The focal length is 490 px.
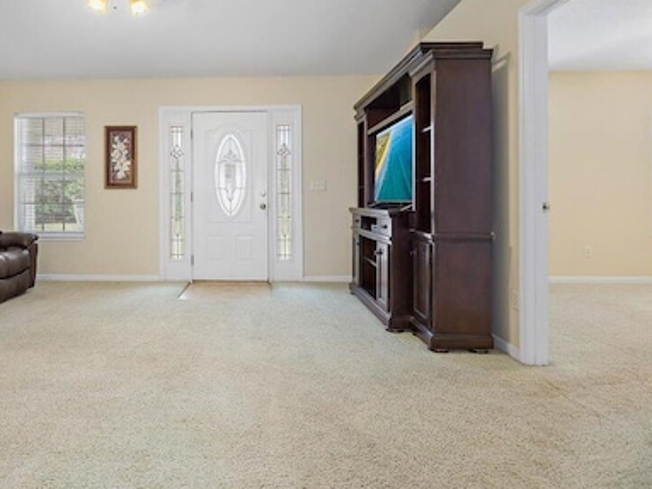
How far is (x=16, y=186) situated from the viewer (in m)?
5.52

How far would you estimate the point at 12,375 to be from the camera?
2444 millimetres

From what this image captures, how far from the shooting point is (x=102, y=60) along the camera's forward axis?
5.12 m

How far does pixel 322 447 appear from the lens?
1900 mm

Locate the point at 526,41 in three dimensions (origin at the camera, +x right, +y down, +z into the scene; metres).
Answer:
(1.10, -1.15, 2.97)

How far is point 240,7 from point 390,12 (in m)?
1.38

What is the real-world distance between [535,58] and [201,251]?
4.14 m

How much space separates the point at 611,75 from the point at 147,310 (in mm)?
5776

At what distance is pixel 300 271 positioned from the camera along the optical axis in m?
5.99

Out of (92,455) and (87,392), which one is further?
(87,392)

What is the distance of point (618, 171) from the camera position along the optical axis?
625cm

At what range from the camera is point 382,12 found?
15.2 ft

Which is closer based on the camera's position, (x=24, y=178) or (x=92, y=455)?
(x=92, y=455)

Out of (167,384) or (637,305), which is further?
(637,305)

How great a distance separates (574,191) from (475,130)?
3.53 meters

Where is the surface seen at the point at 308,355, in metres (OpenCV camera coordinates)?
(-0.13, 0.68, 3.07)

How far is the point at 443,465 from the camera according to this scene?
184 cm

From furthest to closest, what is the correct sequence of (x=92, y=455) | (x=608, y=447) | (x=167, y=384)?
(x=167, y=384) → (x=608, y=447) → (x=92, y=455)

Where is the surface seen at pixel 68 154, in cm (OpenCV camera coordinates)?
(-320, -112, 562)

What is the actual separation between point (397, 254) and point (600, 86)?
4044 mm

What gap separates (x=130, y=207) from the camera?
569 centimetres

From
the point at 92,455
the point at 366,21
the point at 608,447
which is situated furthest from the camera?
the point at 366,21

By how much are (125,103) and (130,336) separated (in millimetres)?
3473
